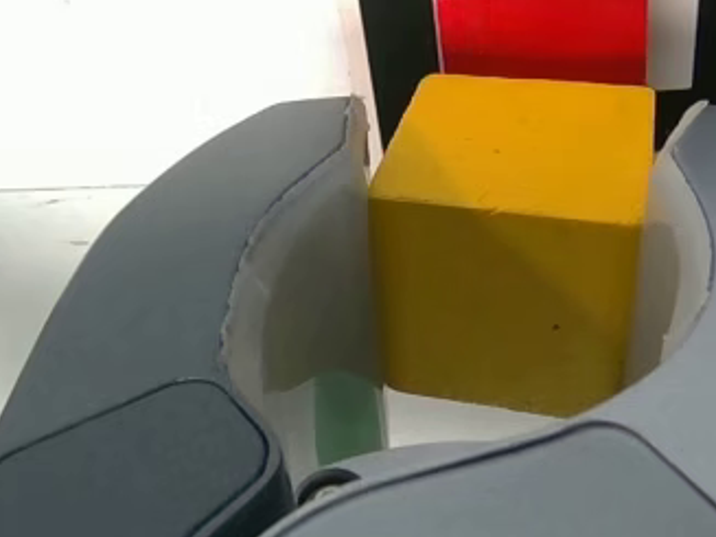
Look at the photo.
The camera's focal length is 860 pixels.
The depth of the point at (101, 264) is 9.1 cm.
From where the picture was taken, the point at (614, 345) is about 12.2 cm away.
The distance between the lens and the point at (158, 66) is 22.3 cm.
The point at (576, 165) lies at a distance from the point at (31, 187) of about 18.7 cm.
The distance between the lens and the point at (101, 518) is 6.8 cm.
